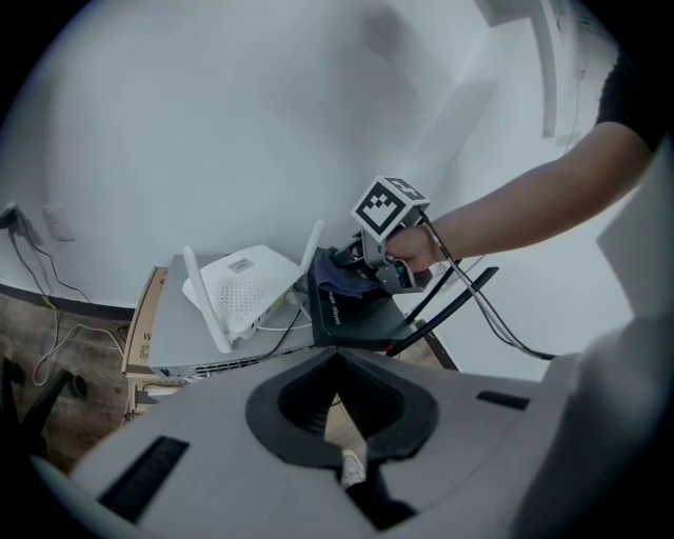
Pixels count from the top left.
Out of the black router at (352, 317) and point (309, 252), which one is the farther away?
It's point (309, 252).
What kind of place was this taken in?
It is an indoor spot beside a plain white wall, with a brown wood-look floor visible to the left.
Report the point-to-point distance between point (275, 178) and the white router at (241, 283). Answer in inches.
They're about 8.5 inches apart.
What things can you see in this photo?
There is a white router, a black router with antennas, a dark blue cloth, a grey metal box, cardboard boxes, cables, and a person's arm with a handheld device bearing a black-and-white marker cube.
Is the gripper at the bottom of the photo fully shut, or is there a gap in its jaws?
There is a gap between its black jaws, so it looks at least partly open.
